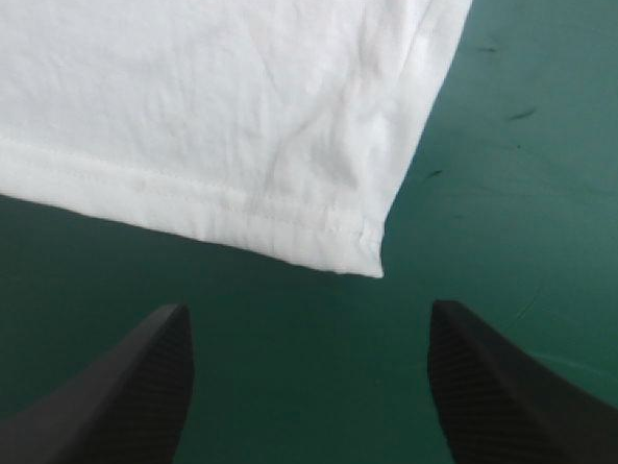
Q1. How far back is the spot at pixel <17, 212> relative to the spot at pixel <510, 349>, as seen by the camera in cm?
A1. Just about 8.3 centimetres.

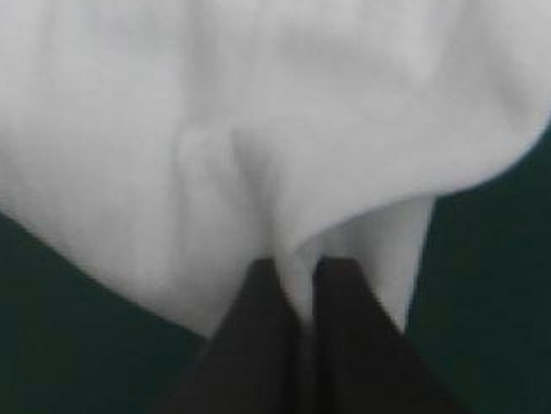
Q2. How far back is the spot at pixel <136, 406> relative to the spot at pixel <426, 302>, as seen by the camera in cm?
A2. Just about 2.8 centimetres.

